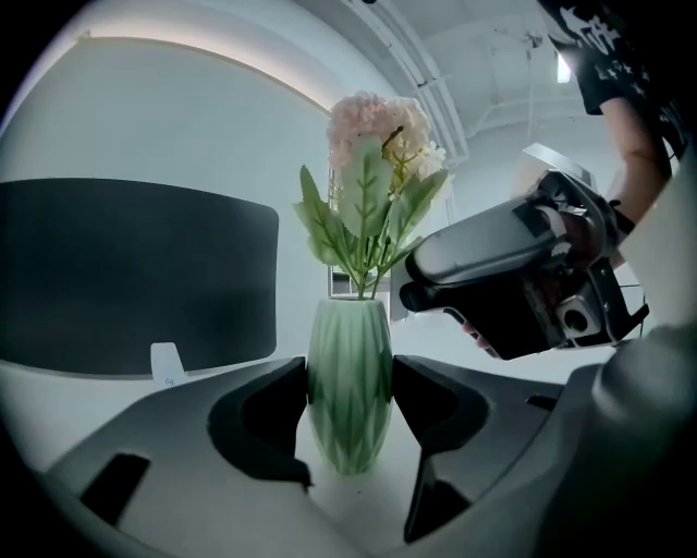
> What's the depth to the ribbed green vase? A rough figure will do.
3 inches
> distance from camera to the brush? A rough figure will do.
not in the image
